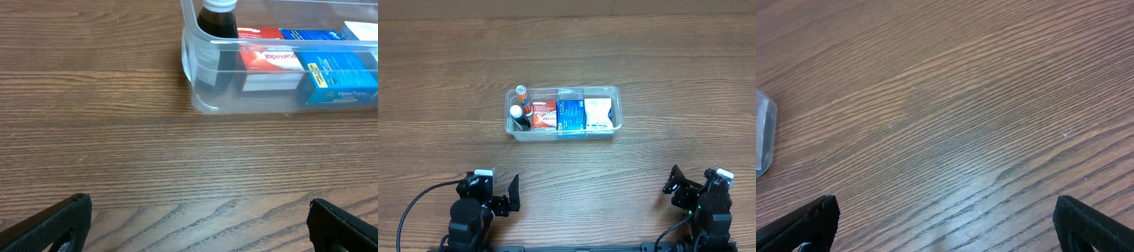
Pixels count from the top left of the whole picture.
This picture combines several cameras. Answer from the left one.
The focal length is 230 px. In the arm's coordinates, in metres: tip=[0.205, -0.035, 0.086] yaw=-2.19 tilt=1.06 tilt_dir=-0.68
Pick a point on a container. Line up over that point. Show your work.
Container: pixel (205, 91)
Where the gripper would land: (182, 241)
Offset right in the image ≈ 0.013 m
Offset up in the image ≈ 0.123 m
Image right, in the arm's axes = (cos(yaw), sin(yaw)) = (cos(-2.19), sin(-2.19)) = (-0.580, -0.814)
Image up, in the arm's axes = (-sin(yaw), cos(yaw)) = (0.814, -0.580)
Move = offset right × image right + offset up × image up = 0.013 × (-0.580, -0.814) + 0.123 × (0.814, -0.580) = (0.093, -0.082) m
New position = tip + move = (0.205, -0.035) + (0.093, -0.082) = (0.298, -0.117) m
Length of the move = √(0.093² + (-0.082)²) = 0.124 m
Lined up already (within 0.02 m)? 0.124 ≥ 0.02, so no
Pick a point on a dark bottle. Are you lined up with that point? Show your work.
Dark bottle: pixel (218, 19)
Where the gripper would land: (182, 241)
Offset right in the image ≈ 0.017 m
Offset up in the image ≈ 0.164 m
Image right, in the arm's axes = (cos(yaw), sin(yaw)) = (cos(-2.19), sin(-2.19)) = (-0.580, -0.814)
Image up, in the arm's axes = (-sin(yaw), cos(yaw)) = (0.814, -0.580)
Move = offset right × image right + offset up × image up = 0.017 × (-0.580, -0.814) + 0.164 × (0.814, -0.580) = (0.124, -0.109) m
New position = tip + move = (0.205, -0.035) + (0.124, -0.109) = (0.329, -0.144) m
Length of the move = √(0.124² + (-0.109)²) = 0.165 m
Lined up (within 0.02 m)? 0.165 ≥ 0.02, so no
